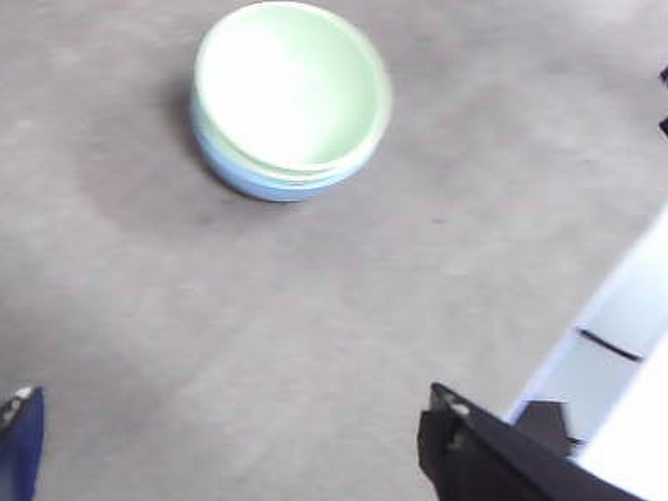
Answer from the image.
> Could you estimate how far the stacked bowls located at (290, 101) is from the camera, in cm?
62.5
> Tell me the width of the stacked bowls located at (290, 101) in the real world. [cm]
15.2
